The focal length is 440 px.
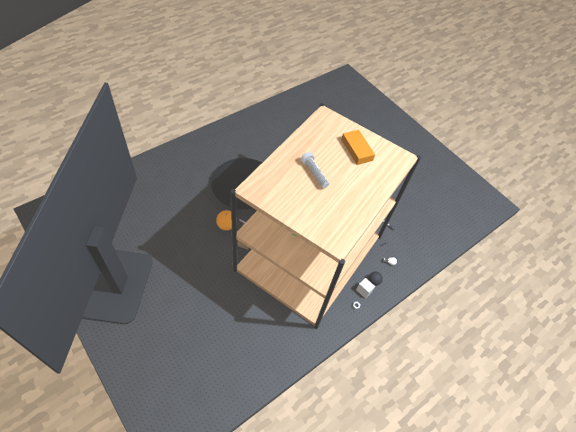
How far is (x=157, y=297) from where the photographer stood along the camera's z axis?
1.28 meters

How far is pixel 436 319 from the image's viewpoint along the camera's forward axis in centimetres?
233.4

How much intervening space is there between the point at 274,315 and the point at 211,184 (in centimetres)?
50.2

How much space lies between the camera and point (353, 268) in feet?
4.50

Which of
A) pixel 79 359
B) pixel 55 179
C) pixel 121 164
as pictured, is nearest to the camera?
pixel 55 179

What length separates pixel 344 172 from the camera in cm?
108.3

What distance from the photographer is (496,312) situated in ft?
7.83

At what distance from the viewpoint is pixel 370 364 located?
7.109 feet

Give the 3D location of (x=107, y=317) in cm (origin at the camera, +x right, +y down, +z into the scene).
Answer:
(-49.9, 28.0, 122.3)

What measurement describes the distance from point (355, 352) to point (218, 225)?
116.5cm

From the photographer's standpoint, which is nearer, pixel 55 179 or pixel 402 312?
pixel 55 179

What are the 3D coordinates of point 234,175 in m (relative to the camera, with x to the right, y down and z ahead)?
(-0.187, -0.140, 1.548)

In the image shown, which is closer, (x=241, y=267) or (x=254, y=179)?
(x=254, y=179)

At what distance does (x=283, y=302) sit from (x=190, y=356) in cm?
29.8

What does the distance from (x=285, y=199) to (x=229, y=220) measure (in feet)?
1.33

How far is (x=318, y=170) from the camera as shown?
3.438ft

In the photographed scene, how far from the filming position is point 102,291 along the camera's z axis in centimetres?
126.4

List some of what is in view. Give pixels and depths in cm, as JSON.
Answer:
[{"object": "bolt", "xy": [314, 169], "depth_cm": 105.0}, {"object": "block", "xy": [365, 288], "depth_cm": 130.4}, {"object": "monitor", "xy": [76, 246], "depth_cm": 99.4}]
